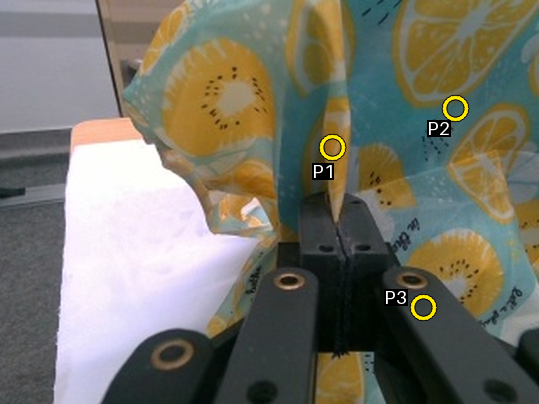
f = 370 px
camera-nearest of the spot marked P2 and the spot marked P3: the spot marked P3
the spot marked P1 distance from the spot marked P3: 0.046 metres
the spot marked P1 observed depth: 0.093 metres
